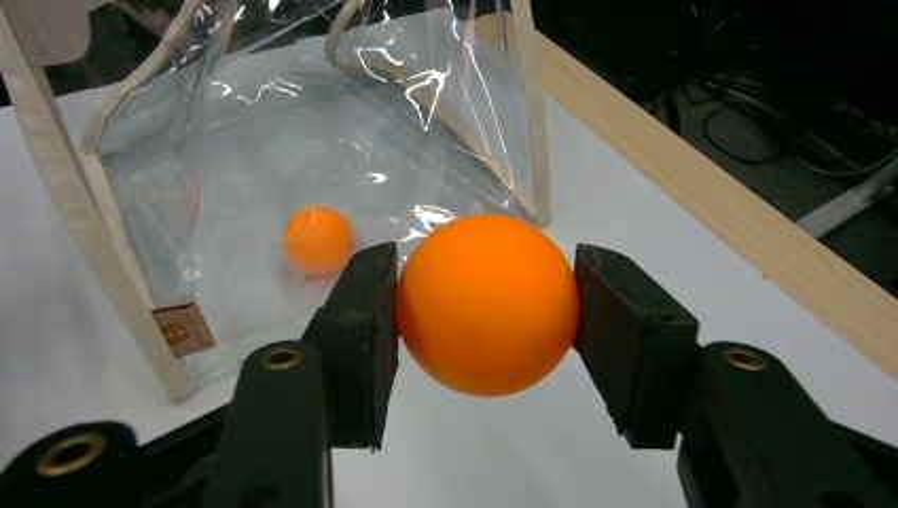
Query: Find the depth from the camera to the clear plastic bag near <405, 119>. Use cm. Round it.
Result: Depth: 38 cm.
